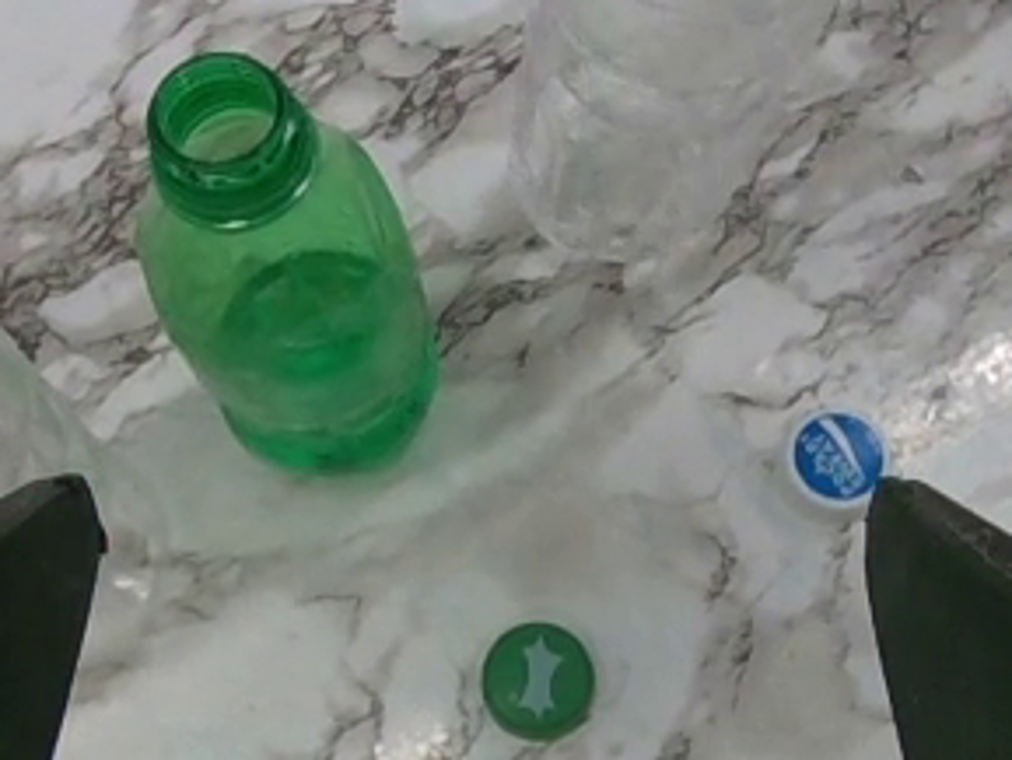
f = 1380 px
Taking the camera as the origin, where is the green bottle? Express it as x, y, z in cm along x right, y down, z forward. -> (-5.1, -2.0, 26.6)
